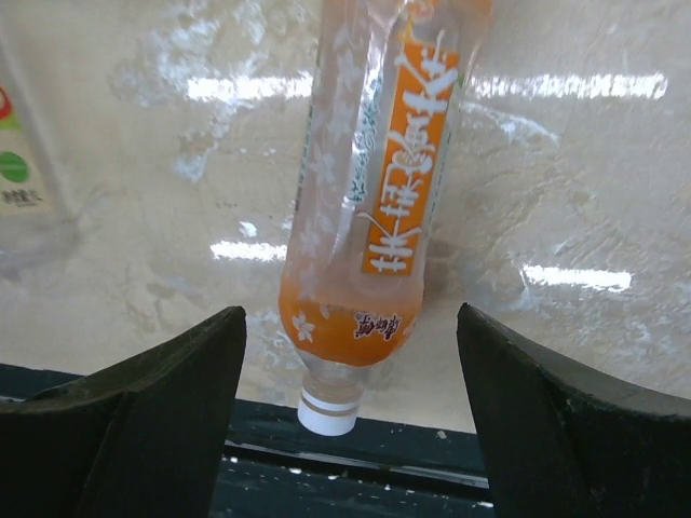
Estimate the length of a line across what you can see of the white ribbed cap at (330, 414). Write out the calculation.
Real size ≈ 2.8 cm
Edge pixels: (298, 408), (355, 419)
Apparent size = √((355 - 298)² + (419 - 408)²) = 58 px
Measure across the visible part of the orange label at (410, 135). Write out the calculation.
Real size ≈ 8.1 cm
Edge pixels: (380, 273), (431, 45)
Apparent size = √((431 - 380)² + (273 - 45)²) = 234 px
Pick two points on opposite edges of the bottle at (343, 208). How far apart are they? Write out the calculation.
Real size ≈ 5.4 cm
Edge pixels: (296, 201), (429, 221)
Apparent size = √((429 - 296)² + (221 - 201)²) = 134 px
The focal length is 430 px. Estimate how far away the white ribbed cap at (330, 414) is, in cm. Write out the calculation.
Depth = focal length · real size / apparent size = 430 · 2.8 / 58 = 20.8 cm
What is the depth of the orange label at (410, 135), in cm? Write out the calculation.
Depth = focal length · real size / apparent size = 430 · 8.1 / 234 = 14.9 cm
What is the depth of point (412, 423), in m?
0.239
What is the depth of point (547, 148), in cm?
19.0
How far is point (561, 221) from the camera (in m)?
0.196
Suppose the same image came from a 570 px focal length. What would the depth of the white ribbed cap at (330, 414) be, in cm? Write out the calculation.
Depth = focal length · real size / apparent size = 570 · 2.8 / 58 = 27.5 cm
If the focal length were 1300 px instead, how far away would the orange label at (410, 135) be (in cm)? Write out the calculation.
Depth = focal length · real size / apparent size = 1300 · 8.1 / 234 = 45.0 cm
